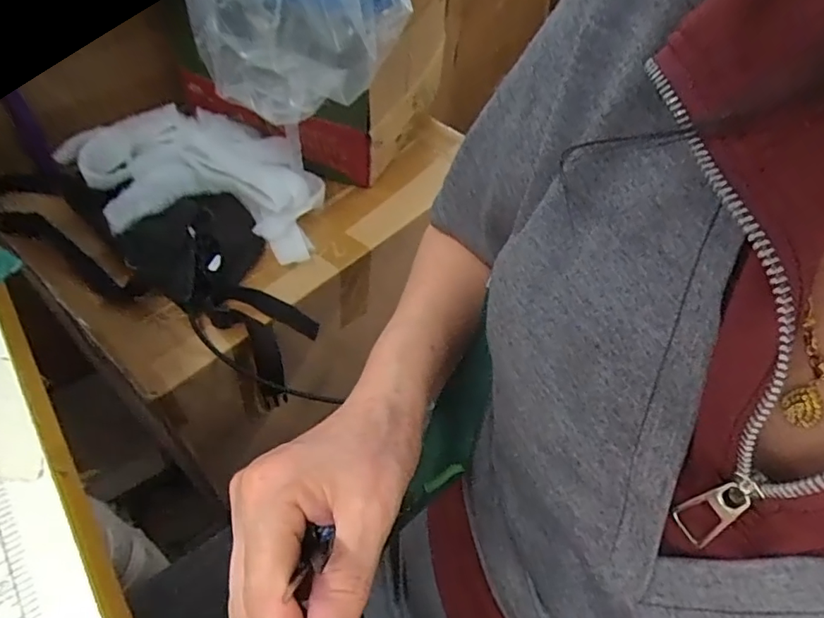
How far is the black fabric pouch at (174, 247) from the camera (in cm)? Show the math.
Opposite edges: (137, 275), (251, 215)
Physical size ~ 14.8 cm
Size in pixels = sqrt((251 - 137)**2 + (275 - 215)**2) = 129 px
Focal length ~ 530 px
Depth = focal length * physical size / size in pixels = 530 * 14.8 / 129 = 60.8 cm
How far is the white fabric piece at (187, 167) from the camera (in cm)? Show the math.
Opposite edges: (53, 152), (323, 200)
Physical size ~ 33.4 cm
Size in pixels = sqrt((323 - 53)**2 + (200 - 152)**2) = 274 px
Depth = focal length * physical size / size in pixels = 530 * 33.4 / 274 = 64.6 cm
